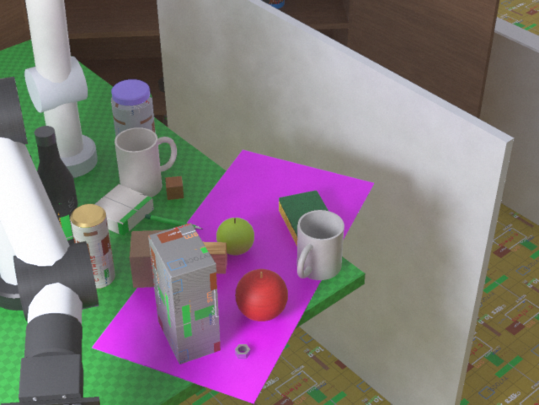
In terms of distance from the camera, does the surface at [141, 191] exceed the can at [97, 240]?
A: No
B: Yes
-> B
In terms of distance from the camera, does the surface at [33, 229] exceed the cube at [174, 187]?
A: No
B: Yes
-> A
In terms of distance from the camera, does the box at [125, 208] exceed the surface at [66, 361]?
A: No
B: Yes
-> B
